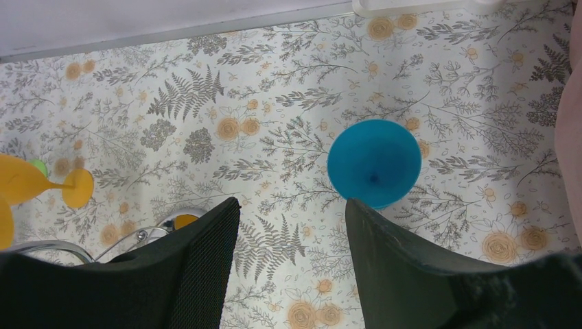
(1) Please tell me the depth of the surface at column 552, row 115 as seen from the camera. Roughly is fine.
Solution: The surface at column 552, row 115 sits about 39 centimeters away.
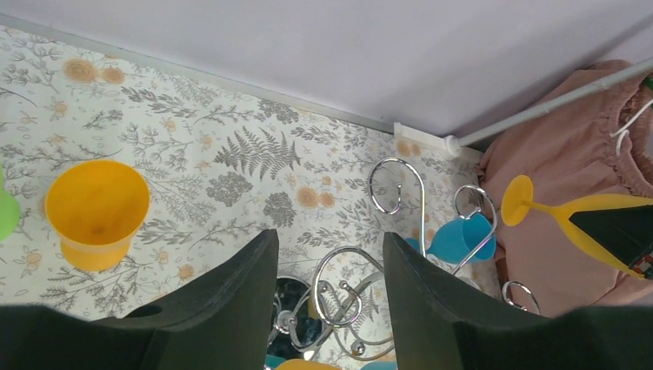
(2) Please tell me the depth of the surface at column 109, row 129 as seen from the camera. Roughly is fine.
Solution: The surface at column 109, row 129 sits about 54 centimeters away.
